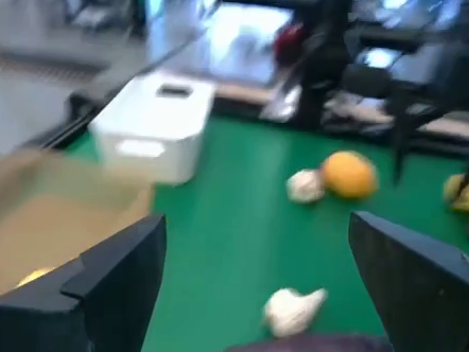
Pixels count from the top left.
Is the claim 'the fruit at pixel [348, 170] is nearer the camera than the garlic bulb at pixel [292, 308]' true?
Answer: no
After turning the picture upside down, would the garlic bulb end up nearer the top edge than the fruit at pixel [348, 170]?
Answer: yes
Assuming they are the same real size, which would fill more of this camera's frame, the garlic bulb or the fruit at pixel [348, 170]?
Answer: the garlic bulb
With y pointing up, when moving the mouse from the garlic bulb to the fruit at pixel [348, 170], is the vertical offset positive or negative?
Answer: positive
